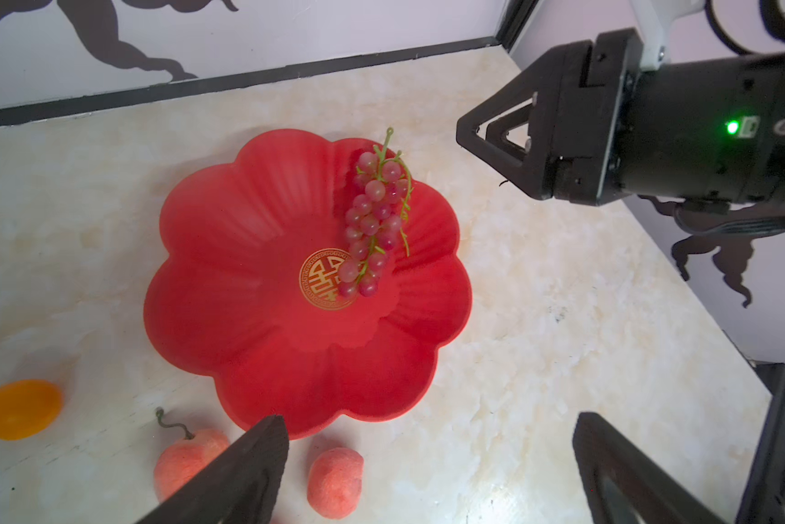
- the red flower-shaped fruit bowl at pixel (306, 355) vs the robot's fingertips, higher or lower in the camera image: higher
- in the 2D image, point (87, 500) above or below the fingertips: below
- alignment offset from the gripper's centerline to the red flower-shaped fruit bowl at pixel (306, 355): 10.3 cm left, 10.1 cm down
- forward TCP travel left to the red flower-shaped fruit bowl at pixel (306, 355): 14.1 cm
